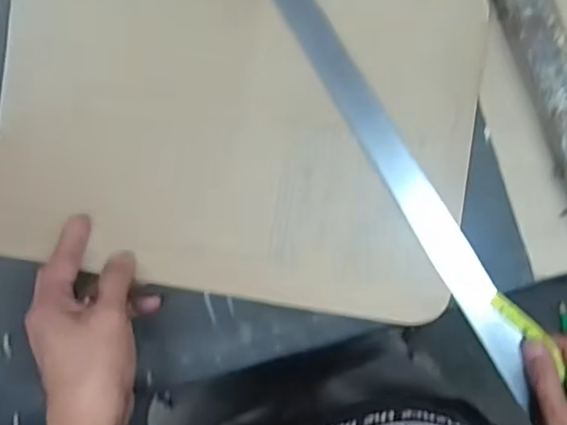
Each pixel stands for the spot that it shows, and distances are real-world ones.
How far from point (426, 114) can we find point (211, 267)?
0.719ft

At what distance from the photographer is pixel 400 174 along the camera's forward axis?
0.477m

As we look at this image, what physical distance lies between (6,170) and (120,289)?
0.164m

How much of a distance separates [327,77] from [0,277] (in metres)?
0.315

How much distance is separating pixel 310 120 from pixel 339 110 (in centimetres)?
2.7

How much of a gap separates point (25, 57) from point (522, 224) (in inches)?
17.31

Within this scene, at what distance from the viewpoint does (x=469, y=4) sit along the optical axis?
473 millimetres

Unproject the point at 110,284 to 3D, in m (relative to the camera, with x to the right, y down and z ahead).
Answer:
(-0.120, 0.051, 0.450)

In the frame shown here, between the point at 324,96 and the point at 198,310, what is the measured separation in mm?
206

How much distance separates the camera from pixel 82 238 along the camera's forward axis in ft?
1.598

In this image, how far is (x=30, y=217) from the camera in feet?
1.715

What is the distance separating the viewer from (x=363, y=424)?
0.366 m

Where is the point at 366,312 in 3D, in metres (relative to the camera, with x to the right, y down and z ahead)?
(0.071, 0.082, 0.477)

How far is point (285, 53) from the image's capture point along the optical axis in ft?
1.645

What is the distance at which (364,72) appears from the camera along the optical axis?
0.484 m

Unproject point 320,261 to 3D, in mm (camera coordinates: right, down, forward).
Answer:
(34, 40, 487)

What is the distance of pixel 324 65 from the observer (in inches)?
19.39

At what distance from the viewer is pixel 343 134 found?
488 millimetres
